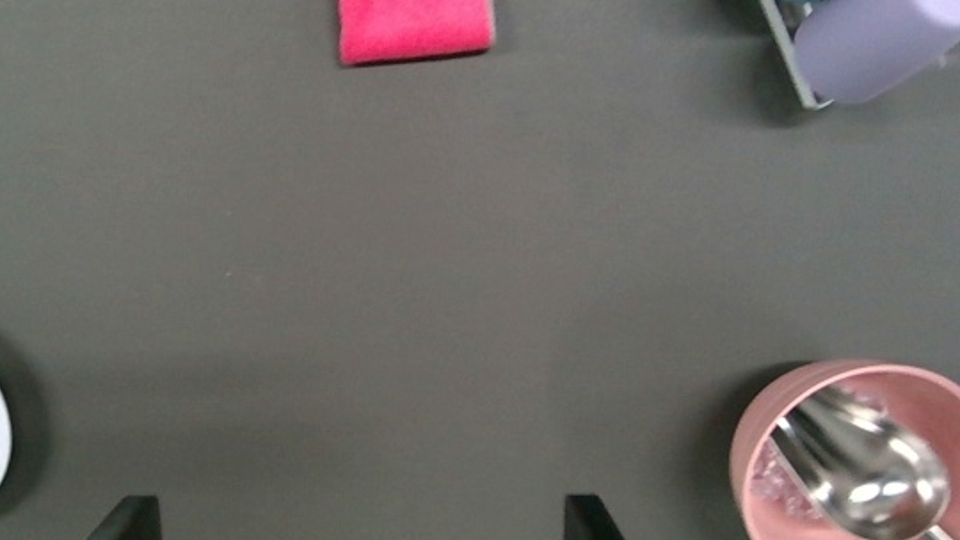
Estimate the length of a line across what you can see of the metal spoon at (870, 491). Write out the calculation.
True size ≈ 9.4 cm
Edge pixels: (845, 528), (911, 432)
Size in the image = √((911 − 845)² + (528 − 432)²) = 116 px
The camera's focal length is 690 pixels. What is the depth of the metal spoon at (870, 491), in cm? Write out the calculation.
Depth = focal length × true size / size in the image = 690 × 9.4 / 116 = 55.9 cm
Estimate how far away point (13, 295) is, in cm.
60.1
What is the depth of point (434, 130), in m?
0.567
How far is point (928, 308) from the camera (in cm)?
59.6
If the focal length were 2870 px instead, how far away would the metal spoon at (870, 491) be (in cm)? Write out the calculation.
Depth = focal length × true size / size in the image = 2870 × 9.4 / 116 = 232.6 cm
